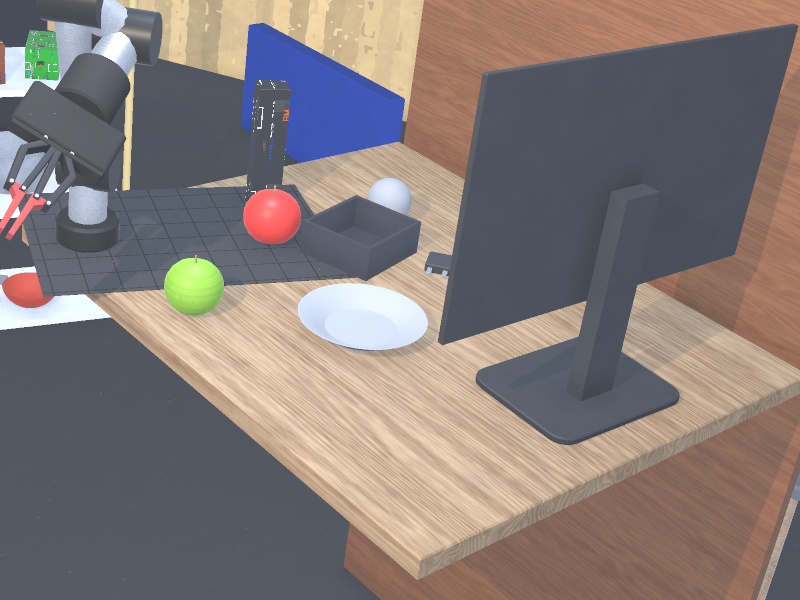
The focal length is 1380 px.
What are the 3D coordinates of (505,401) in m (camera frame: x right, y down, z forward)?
(0.126, 0.121, 1.650)

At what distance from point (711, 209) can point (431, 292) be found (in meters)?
0.398

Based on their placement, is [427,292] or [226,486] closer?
[427,292]

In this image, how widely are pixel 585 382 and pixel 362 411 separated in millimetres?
273

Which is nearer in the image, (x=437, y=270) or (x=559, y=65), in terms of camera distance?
(x=559, y=65)

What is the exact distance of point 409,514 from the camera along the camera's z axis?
4.755ft

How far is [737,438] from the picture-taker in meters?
1.964

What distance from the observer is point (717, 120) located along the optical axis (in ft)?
5.332

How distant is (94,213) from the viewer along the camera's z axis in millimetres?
1842

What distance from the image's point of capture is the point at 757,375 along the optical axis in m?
1.800

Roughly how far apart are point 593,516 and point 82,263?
0.924 m

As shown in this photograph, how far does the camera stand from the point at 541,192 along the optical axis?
1.479m

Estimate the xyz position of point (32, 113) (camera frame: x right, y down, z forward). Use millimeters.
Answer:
(-417, -212, 1566)

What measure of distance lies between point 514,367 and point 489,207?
338 millimetres

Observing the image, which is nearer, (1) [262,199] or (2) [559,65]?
(2) [559,65]

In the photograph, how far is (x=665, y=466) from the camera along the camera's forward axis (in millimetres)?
2081

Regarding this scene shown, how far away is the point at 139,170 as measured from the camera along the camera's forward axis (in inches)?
170.33
